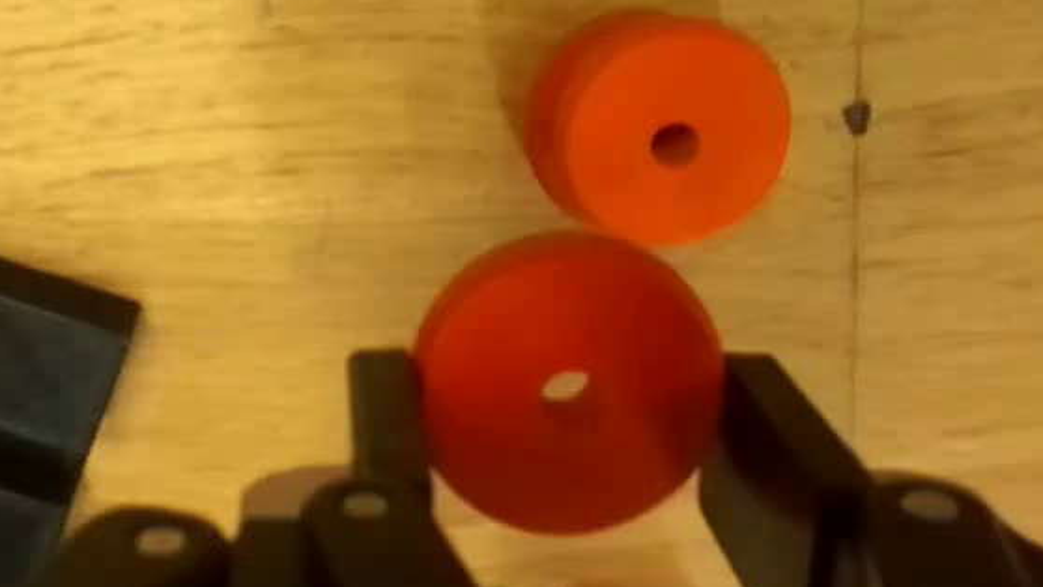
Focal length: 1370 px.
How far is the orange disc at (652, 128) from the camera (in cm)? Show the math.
Physical span ≈ 4.0 cm
Endpoints: (530, 109), (786, 150)
Apparent span = sqrt((786 - 530)^2 + (150 - 109)^2) = 259 px
Distance from the camera = focal length * physical span / apparent span = 1370 * 4.0 / 259 = 21.2 cm
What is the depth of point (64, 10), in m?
0.227
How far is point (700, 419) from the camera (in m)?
0.164
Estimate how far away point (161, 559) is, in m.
0.115
